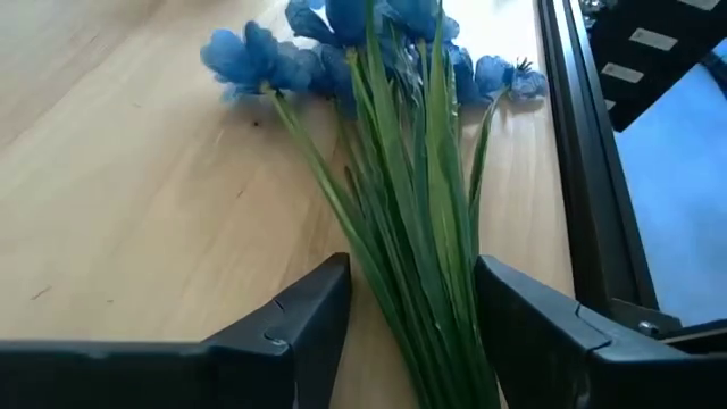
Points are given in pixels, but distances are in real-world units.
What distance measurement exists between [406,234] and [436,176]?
0.073ft

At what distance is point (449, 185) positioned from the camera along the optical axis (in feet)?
0.371

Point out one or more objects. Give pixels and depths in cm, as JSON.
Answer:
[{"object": "green stems", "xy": [415, 307], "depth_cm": 9.7}]

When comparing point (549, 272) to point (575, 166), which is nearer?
point (549, 272)

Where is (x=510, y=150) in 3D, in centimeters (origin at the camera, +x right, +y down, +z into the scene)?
(5.6, -2.2, 14.3)

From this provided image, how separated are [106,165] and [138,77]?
0.120 ft

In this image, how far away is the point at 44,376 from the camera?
0.113 feet

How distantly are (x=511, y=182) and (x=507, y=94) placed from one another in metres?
0.048

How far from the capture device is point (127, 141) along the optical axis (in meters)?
0.109

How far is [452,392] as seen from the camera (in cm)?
8.7

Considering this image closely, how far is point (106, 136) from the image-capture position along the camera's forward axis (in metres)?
0.108

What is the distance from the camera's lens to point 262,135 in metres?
0.121

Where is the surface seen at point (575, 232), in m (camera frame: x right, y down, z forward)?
(0.073, 0.008, 0.127)

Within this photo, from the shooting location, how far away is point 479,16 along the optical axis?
193 mm

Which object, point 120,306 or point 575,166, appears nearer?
point 120,306

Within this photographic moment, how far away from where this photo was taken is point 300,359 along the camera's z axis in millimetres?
63

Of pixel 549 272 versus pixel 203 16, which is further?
pixel 203 16
